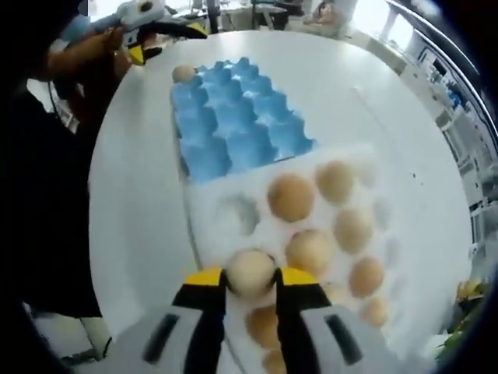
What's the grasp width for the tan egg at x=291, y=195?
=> Approx. 4.1 cm.
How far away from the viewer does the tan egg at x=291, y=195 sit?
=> Approx. 13.2 cm.
